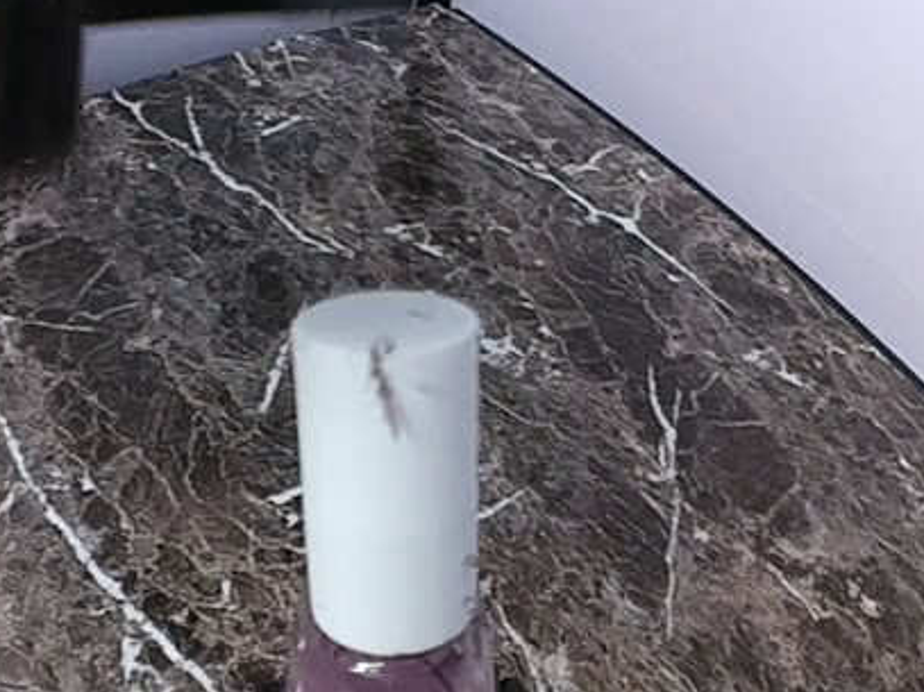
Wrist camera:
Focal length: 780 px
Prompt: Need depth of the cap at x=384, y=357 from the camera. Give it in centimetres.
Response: 5.9 cm

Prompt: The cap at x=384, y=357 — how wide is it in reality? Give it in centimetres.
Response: 1.5 cm

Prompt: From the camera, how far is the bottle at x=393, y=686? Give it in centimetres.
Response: 6.7 cm

